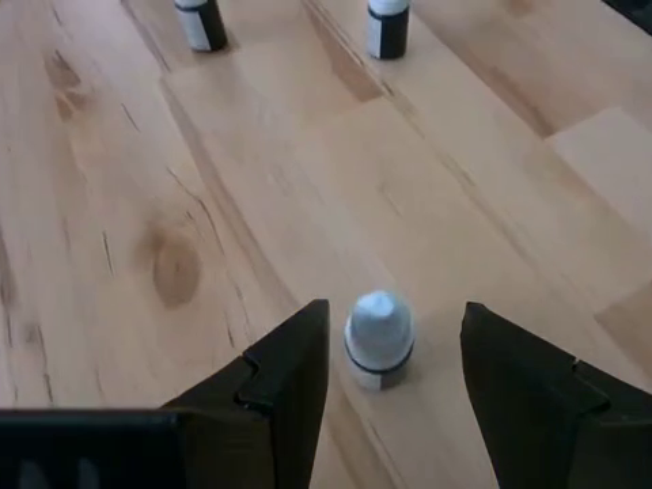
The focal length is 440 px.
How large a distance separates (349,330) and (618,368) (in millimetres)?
97

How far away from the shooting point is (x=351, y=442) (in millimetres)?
136

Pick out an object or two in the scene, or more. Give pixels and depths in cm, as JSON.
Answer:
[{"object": "wooden table", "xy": [102, 216], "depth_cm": 18.9}, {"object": "white-capped bottle", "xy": [378, 338], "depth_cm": 10.6}]

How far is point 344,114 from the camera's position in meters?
0.207

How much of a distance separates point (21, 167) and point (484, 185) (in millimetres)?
202

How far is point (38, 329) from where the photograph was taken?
0.166m

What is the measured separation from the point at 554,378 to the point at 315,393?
4.3cm

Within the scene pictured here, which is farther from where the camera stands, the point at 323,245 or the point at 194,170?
the point at 194,170

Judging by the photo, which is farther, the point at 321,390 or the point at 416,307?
the point at 416,307

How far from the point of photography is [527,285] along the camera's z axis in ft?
0.512

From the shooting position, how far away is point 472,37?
221 mm

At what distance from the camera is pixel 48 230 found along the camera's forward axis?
18.8cm

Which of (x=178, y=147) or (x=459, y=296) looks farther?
(x=178, y=147)

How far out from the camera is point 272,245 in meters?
0.176

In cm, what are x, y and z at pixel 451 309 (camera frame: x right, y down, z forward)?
(4.5, 2.3, 15.5)

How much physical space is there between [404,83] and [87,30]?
6.65 inches

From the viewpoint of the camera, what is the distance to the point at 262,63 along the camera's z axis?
0.731 feet

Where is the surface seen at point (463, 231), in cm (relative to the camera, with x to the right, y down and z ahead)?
(5.5, -0.5, 17.1)
